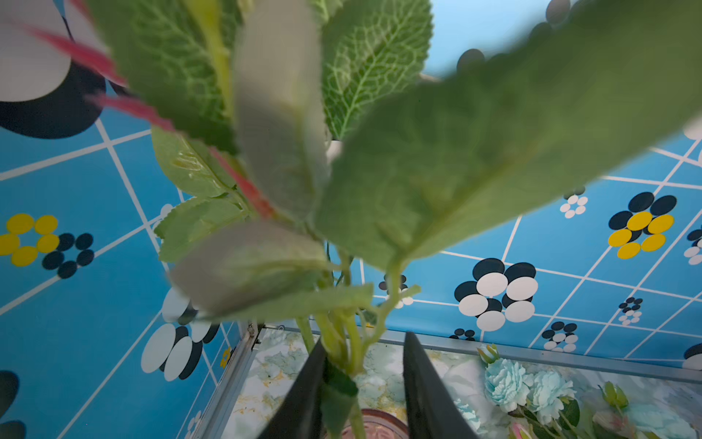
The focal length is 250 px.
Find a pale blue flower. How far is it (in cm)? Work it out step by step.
Pixel: (508, 380)
Endpoints: (491, 400), (523, 367)
Size in the image = sqrt((523 - 491)**2 + (400 - 367)**2) = 46 px
Real size ~ 7.3 cm
Distance from the camera = focal length * real size / size in the image = 250 * 7.3 / 46 = 39.7 cm
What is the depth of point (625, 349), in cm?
52.0
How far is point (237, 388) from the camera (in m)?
0.385
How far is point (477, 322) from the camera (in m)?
0.507
